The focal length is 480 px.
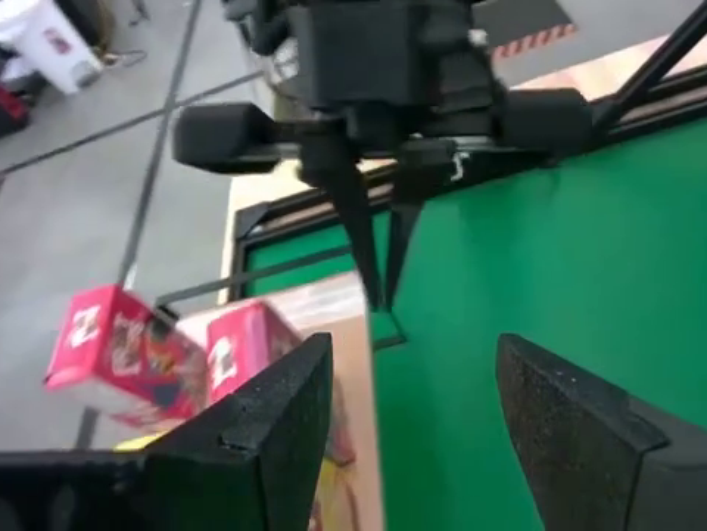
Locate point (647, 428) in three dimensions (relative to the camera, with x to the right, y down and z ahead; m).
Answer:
(0.039, 0.022, 0.062)

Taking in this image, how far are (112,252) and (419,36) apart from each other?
95.24 inches

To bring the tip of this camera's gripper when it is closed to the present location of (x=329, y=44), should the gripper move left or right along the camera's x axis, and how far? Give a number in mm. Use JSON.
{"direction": "left", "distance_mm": 23}

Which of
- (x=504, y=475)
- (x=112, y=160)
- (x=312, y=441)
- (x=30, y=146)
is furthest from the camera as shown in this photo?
(x=30, y=146)

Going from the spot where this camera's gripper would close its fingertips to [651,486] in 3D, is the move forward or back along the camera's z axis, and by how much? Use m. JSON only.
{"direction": "back", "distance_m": 0.054}

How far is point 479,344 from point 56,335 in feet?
6.954

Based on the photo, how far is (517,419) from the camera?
9.1cm

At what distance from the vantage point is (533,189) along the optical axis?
608 mm

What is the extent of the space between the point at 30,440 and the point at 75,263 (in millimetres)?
860

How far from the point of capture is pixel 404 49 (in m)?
0.160

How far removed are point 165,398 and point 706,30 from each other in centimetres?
64.2

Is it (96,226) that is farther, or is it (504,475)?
(96,226)

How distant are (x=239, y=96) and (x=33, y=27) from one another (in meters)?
1.565

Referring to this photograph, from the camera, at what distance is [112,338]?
1.101ft

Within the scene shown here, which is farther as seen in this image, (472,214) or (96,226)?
(96,226)

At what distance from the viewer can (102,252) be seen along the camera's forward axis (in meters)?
2.312

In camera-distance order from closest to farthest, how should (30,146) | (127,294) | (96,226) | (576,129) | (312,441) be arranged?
(312,441) → (576,129) → (127,294) → (96,226) → (30,146)

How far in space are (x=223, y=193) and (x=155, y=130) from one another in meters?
0.897

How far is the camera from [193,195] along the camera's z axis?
91.45 inches

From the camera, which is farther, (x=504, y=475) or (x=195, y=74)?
(x=195, y=74)

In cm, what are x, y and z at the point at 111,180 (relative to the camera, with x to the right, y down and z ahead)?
(-132.5, -46.4, 265.8)

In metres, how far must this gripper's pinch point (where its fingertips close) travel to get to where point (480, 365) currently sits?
0.421

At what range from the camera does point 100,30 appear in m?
3.602

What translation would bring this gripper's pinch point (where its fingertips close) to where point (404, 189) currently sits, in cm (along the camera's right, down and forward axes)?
(0.9, -5.6, 11.5)

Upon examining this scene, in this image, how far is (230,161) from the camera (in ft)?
0.744

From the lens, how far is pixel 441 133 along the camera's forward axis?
224mm

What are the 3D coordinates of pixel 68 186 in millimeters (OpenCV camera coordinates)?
(-1632, -452, 2786)
